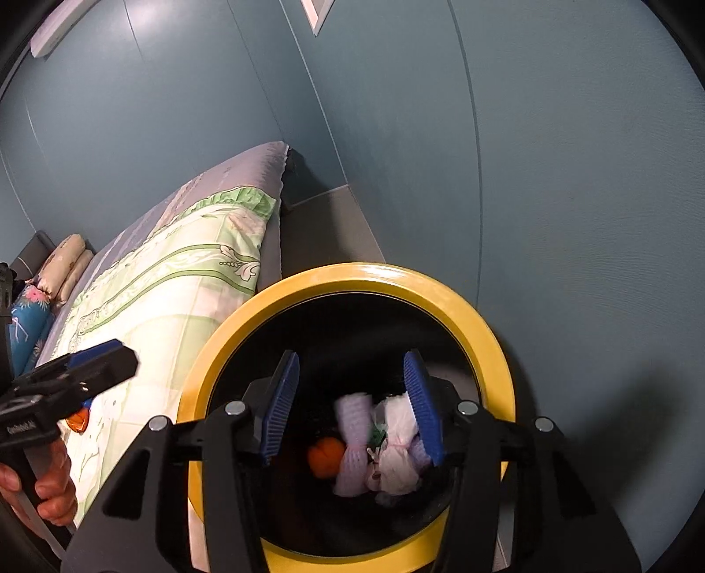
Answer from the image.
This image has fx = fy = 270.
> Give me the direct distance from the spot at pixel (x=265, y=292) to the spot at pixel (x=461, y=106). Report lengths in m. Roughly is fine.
0.24 m.
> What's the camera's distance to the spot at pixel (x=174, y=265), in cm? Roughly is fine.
44 cm.
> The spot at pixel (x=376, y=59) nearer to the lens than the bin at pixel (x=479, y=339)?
No.
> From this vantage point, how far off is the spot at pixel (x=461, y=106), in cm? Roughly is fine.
15 cm.
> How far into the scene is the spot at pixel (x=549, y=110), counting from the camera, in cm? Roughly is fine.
8 cm.
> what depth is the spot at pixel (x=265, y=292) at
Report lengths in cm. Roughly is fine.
27 cm.
